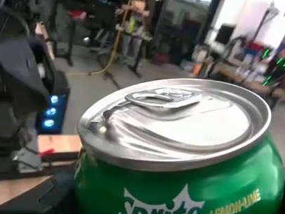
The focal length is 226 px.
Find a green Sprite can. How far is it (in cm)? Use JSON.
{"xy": [178, 173], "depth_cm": 5.5}
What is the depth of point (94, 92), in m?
2.977
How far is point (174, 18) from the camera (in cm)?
411.7
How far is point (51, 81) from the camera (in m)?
0.217
